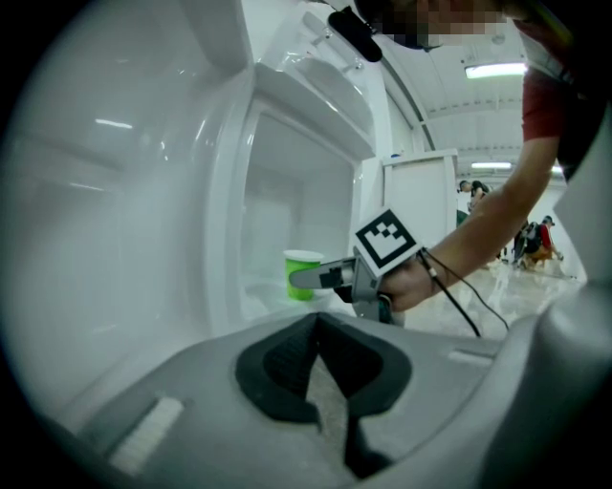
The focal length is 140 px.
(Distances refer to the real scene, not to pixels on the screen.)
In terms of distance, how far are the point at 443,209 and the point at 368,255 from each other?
872 millimetres

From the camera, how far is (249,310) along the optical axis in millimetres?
181

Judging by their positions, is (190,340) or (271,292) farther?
(271,292)

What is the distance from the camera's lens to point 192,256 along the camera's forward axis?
0.306 feet

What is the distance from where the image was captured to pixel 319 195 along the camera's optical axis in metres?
0.366

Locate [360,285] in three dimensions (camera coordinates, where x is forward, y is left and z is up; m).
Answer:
(0.156, -0.056, -0.049)

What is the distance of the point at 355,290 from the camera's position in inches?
6.28

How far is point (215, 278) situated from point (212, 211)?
5.8 cm

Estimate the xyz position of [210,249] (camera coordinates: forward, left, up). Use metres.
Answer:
(0.104, 0.083, -0.006)

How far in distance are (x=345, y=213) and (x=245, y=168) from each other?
230 mm

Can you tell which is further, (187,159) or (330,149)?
(330,149)

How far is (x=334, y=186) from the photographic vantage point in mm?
337

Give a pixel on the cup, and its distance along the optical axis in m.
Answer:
(299,265), 0.222 m

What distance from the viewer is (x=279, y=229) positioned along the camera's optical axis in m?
0.368

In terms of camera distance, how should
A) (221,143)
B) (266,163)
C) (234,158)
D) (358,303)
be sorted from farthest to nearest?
(266,163) → (358,303) → (234,158) → (221,143)

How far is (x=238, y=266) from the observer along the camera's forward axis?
0.512 feet

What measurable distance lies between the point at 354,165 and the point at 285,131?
17.3cm

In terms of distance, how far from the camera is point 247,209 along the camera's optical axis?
0.306 m
